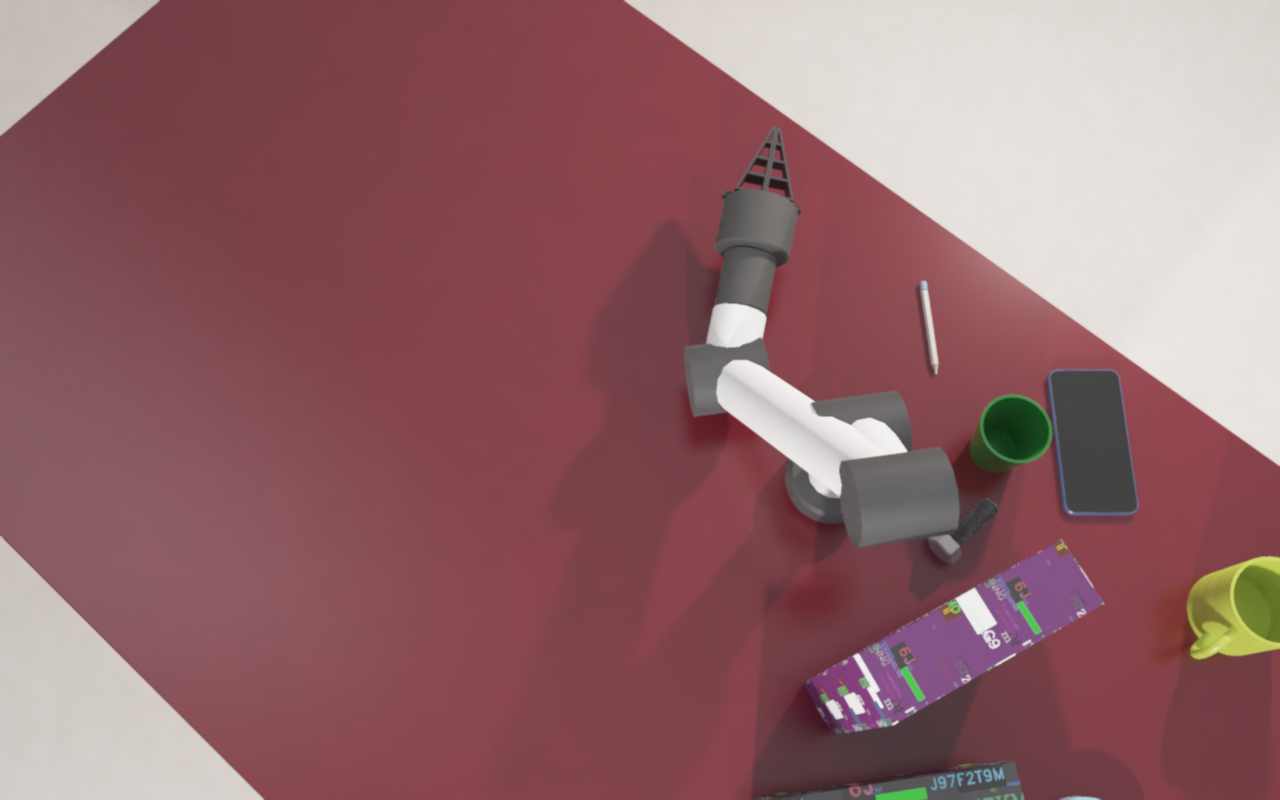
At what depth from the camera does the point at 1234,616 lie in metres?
1.04

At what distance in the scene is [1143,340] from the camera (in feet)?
6.62

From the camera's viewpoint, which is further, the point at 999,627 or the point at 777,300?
the point at 777,300

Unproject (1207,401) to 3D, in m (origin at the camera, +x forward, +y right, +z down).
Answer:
(1.982, 1.022, 0.003)

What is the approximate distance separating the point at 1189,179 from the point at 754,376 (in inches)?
58.01

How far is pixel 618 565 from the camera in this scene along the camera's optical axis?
3.752 feet

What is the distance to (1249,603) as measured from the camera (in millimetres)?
1123

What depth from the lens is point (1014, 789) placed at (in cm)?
97.9

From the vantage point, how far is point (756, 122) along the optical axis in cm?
130.9

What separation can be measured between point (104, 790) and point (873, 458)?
4.934 feet

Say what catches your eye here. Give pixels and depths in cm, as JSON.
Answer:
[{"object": "pencil", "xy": [929, 325], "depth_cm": 121.7}, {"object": "mug", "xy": [1251, 605], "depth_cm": 112.2}]

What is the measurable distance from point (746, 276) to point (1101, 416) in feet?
1.36

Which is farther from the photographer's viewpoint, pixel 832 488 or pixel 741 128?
pixel 741 128

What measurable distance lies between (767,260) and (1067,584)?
45.5 cm

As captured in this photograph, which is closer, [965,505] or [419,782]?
[419,782]

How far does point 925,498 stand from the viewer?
34.19 inches

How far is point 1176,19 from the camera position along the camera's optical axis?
2.24 metres

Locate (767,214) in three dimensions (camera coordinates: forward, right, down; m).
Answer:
(1.136, 0.132, -0.192)
